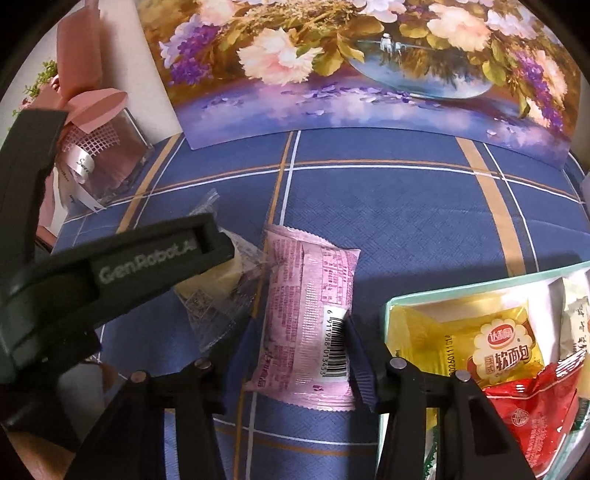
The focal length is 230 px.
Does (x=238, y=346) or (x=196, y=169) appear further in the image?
(x=196, y=169)

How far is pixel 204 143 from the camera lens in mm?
262

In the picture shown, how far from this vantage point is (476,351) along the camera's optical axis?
0.239ft

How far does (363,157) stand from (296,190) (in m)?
0.08

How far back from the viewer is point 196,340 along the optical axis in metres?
0.15

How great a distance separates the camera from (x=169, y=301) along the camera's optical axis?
0.17 meters

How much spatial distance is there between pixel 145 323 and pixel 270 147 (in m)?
0.23

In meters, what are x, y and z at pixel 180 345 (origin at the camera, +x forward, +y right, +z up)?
(0.154, -0.094, -0.068)

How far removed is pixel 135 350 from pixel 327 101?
0.32 m

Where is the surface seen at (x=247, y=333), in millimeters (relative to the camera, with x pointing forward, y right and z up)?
(97, -23, -34)

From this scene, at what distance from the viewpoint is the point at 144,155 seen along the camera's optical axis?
304mm

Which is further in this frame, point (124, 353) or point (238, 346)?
point (124, 353)

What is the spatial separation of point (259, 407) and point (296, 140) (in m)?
0.26

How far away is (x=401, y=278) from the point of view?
0.14 m

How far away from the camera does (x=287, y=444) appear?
0.11 meters

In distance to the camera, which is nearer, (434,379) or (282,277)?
(434,379)

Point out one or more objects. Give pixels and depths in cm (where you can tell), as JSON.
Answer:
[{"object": "bun", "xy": [210, 284], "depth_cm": 13.5}, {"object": "red pack", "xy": [530, 409]}, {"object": "yellow pack", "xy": [490, 347]}, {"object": "white pack", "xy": [577, 314]}, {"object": "pink pack", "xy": [309, 314], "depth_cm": 10.9}]

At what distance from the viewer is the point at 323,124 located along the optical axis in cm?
22.7
